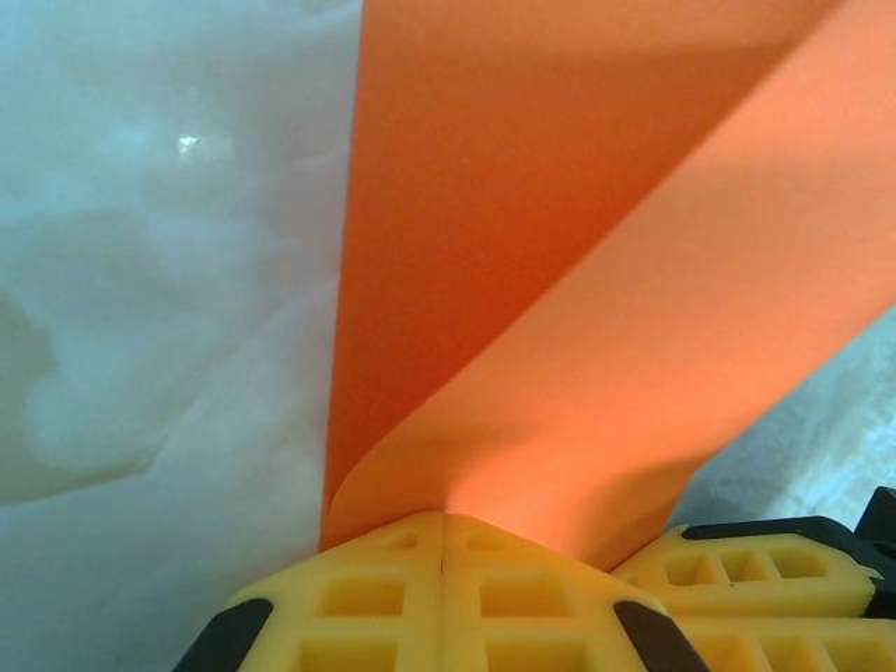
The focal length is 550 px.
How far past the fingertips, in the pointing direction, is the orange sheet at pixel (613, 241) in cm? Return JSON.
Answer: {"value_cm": 1.0}
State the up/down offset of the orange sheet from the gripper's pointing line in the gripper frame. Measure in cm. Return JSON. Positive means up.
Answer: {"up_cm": 5.0}
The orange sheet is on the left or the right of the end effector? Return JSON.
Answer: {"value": "right"}
